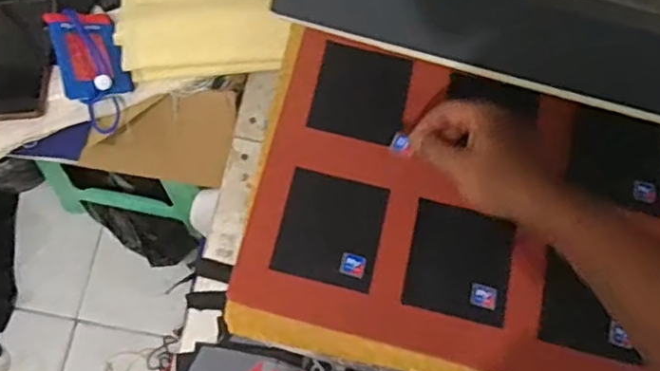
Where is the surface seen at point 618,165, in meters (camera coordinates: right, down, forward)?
(0.272, -0.019, 0.605)

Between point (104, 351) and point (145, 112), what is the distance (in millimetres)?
696

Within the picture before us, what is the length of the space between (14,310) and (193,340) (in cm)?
75.5

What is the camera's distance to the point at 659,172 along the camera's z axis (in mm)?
599

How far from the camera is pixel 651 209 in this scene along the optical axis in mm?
600

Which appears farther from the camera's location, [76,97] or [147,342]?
[147,342]

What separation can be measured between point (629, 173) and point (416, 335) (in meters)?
0.257

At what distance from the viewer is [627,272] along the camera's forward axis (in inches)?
15.87

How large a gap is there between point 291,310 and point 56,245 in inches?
35.62

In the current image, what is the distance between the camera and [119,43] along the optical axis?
28.00 inches

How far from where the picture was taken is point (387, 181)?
0.579 m

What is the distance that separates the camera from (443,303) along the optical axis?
553 mm

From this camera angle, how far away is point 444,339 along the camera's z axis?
0.547 meters

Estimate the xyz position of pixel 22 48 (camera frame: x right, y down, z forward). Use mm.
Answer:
(-381, -169, 743)

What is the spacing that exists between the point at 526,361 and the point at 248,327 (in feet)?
0.789

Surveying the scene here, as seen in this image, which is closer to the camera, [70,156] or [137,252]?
[70,156]

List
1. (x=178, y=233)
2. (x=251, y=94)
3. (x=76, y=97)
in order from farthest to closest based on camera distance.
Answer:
1. (x=178, y=233)
2. (x=251, y=94)
3. (x=76, y=97)

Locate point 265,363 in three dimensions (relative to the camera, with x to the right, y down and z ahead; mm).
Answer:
(-68, 188, 659)

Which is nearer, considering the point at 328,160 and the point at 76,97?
the point at 328,160

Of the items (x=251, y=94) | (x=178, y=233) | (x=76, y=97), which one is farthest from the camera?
(x=178, y=233)

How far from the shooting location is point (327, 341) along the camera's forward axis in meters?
0.542

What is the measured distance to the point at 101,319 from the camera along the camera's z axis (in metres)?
1.240

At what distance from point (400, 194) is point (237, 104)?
0.888 ft
